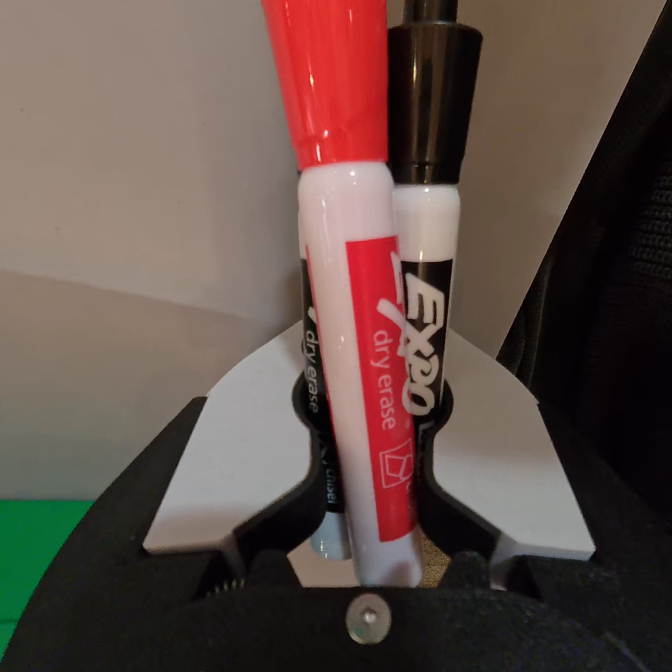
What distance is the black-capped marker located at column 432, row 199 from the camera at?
Approx. 7.3 cm

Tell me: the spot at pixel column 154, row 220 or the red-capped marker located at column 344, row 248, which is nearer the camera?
The red-capped marker located at column 344, row 248

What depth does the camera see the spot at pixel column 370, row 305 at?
Approx. 6.7 cm

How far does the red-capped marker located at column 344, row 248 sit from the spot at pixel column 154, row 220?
Approx. 8.6 cm

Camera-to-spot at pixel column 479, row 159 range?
Approx. 13.3 cm

